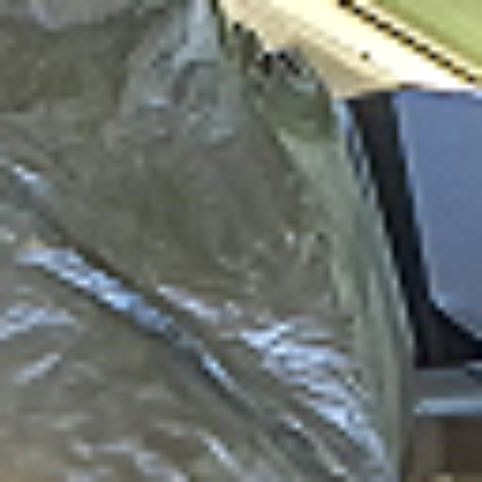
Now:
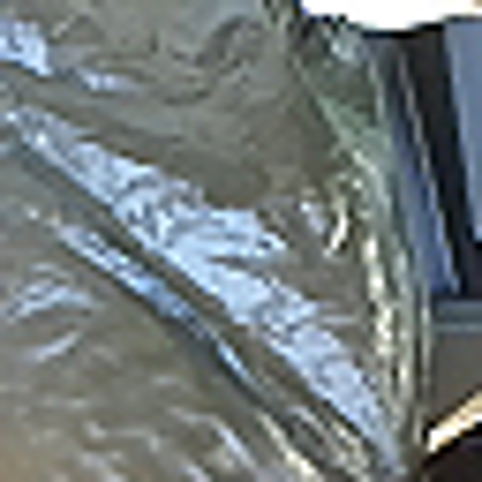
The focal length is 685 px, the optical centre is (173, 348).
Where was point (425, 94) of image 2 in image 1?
[380, 162]
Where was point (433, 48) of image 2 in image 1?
[385, 115]
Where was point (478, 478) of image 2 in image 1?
out of view
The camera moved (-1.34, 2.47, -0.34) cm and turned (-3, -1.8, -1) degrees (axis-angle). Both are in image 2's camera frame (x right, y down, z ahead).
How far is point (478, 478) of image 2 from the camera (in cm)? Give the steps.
In image 1: out of view, so can't triangulate
Depth by eye: about 29.2 cm
